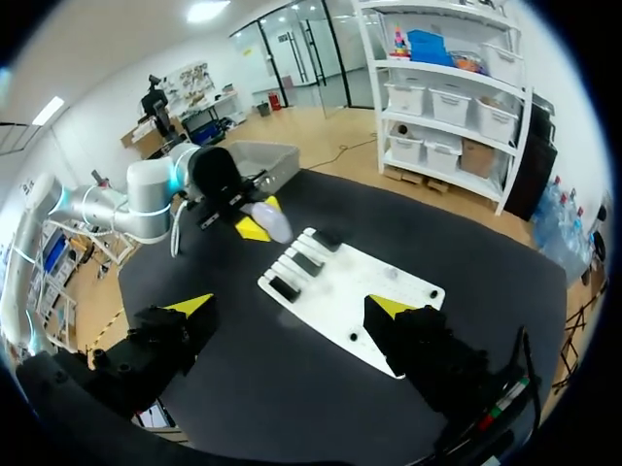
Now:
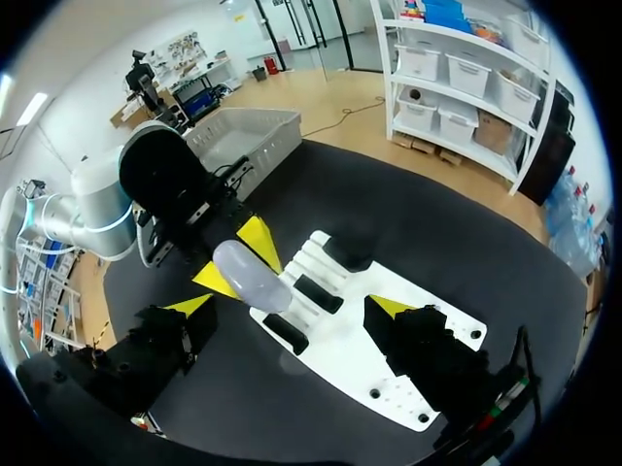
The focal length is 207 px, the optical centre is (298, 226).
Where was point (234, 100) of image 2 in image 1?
[240, 133]
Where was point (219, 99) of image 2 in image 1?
[224, 132]
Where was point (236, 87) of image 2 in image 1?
[241, 121]
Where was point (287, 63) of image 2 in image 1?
[289, 100]
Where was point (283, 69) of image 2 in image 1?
[285, 105]
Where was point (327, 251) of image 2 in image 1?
[316, 239]
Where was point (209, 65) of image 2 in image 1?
[216, 97]
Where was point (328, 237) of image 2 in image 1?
[316, 232]
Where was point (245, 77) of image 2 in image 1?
[250, 111]
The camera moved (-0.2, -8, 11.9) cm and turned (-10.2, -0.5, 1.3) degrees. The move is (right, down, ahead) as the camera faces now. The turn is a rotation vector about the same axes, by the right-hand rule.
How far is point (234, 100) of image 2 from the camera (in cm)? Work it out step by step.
Match in image 1: (240, 133)
Lens distortion: too large to triangulate
Depth by eye ≈ 308.5 cm
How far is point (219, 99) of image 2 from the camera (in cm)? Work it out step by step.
Match in image 1: (224, 132)
Lens distortion: too large to triangulate
Depth by eye ≈ 330.5 cm
